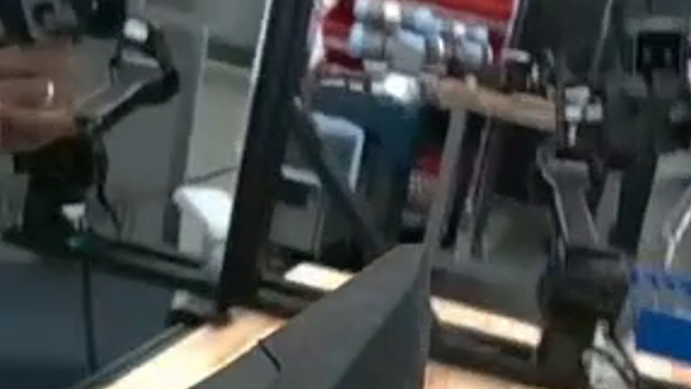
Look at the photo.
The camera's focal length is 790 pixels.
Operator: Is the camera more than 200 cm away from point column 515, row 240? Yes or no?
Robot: yes
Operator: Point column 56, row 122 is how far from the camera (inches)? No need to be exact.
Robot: 33 in, roughly.
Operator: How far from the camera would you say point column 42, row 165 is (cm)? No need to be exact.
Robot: I'd estimate 94 cm.
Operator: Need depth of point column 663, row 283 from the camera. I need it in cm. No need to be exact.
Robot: Roughly 239 cm from the viewpoint.
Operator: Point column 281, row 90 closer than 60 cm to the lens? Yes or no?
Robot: no
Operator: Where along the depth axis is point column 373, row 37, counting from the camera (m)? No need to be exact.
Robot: I'd say 2.64 m.
